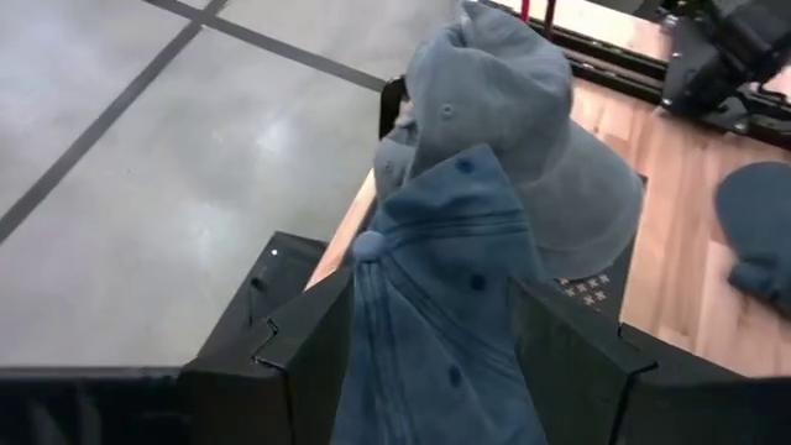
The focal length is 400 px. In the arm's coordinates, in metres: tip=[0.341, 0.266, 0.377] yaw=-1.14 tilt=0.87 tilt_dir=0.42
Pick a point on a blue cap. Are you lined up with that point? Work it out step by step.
Blue cap: at (433, 309)
Where the gripper would land if lowered vertically: (421, 354)
Gap right in the picture ≈ 0.006 m
Gap up in the picture ≈ 0.023 m
Picture right, in the arm's axes = (cos(yaw), sin(yaw)) = (cos(-1.14), sin(-1.14)) = (0.418, -0.909)
Picture up, in the arm's axes = (-sin(yaw), cos(yaw)) = (0.909, 0.418)
Move = gap right × picture right + gap up × picture up = 0.006 × (0.418, -0.909) + 0.023 × (0.909, 0.418) = (0.023, 0.004) m
New position = tip + move = (0.341, 0.266) + (0.023, 0.004) = (0.364, 0.270) m
Length of the move = √(0.023² + 0.004²) = 0.023 m
Lined up (within 0.02 m)? 0.023 ≥ 0.02, so no
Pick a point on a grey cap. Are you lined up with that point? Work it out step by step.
Grey cap: at (507, 136)
Where the gripper would land if lowered vertically: (421, 354)
Gap right in the picture ≈ 0.055 m
Gap up in the picture ≈ 0.128 m
Picture right, in the arm's axes = (cos(yaw), sin(yaw)) = (cos(-1.14), sin(-1.14)) = (0.418, -0.909)
Picture up, in the arm's axes = (-sin(yaw), cos(yaw)) = (0.909, 0.418)
Move = gap right × picture right + gap up × picture up = 0.055 × (0.418, -0.909) + 0.128 × (0.909, 0.418) = (0.139, 0.004) m
New position = tip + move = (0.341, 0.266) + (0.139, 0.004) = (0.480, 0.270) m
Length of the move = √(0.139² + 0.004²) = 0.139 m
Lined up (within 0.02 m)? 0.139 ≥ 0.02, so no
